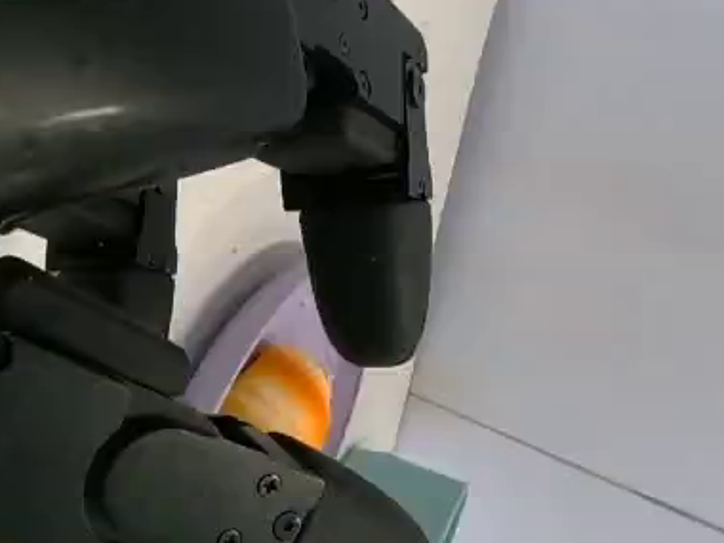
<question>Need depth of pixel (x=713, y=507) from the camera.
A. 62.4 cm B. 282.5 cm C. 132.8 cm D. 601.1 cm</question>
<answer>A. 62.4 cm</answer>
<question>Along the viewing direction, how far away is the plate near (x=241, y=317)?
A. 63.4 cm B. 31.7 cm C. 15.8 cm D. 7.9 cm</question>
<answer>B. 31.7 cm</answer>
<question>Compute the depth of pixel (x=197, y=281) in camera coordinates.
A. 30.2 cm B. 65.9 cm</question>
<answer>A. 30.2 cm</answer>
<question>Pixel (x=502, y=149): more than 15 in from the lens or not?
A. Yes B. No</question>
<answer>A. Yes</answer>
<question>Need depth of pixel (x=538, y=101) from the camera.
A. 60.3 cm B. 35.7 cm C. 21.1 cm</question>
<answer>A. 60.3 cm</answer>
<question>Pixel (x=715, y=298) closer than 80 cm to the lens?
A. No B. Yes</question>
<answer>B. Yes</answer>
